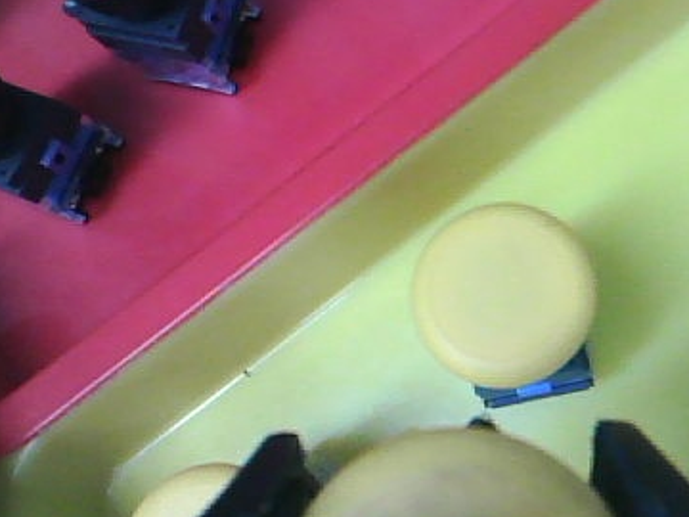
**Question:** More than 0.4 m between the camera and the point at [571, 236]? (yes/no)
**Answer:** No

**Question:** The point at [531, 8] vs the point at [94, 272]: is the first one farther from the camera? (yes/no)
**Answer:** No

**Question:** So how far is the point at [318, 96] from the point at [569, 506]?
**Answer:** Around 0.219 m.

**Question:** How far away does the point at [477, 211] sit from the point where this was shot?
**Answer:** Somewhere near 0.194 m.

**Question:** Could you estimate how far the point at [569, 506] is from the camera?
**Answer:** It's about 0.089 m away.

